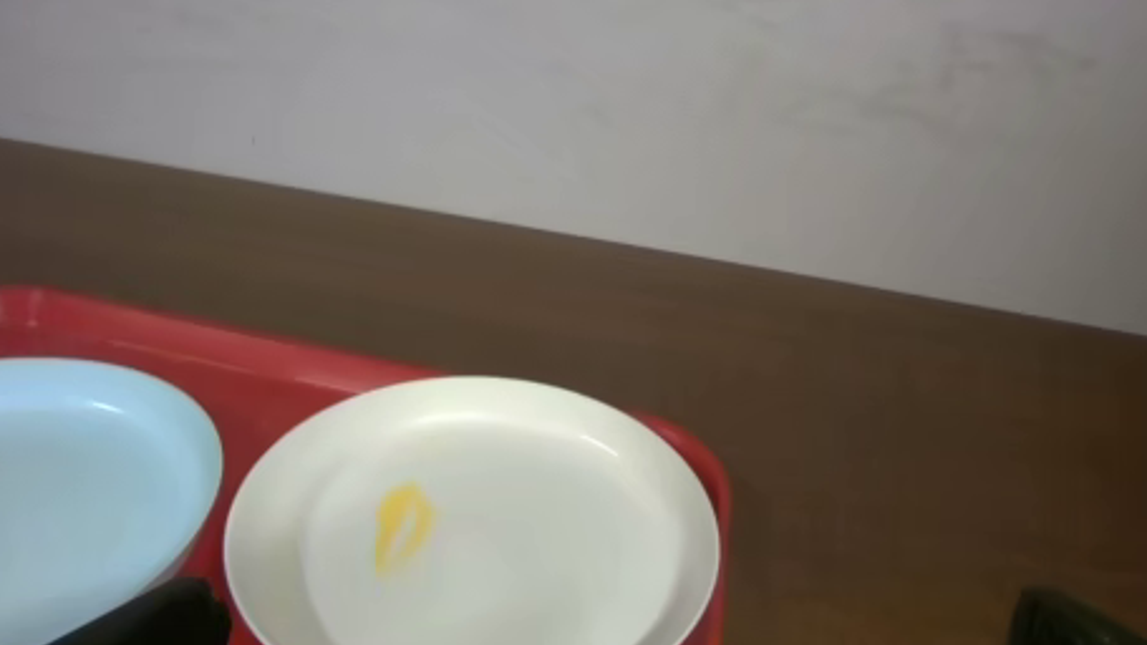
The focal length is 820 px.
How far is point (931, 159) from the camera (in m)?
0.572
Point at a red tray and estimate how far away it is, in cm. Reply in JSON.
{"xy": [260, 379], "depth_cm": 41.3}
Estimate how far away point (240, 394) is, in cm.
40.1
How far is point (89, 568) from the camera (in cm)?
29.8
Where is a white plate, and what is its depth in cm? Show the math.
Location: (520, 613)
Edges: (225, 555), (717, 555)
Span in the image = 717 − 225 = 492 px
Real span ≈ 18.4 cm
Distance = focal length × real span ÷ span in the image = 820 × 18.4 ÷ 492 = 30.7 cm
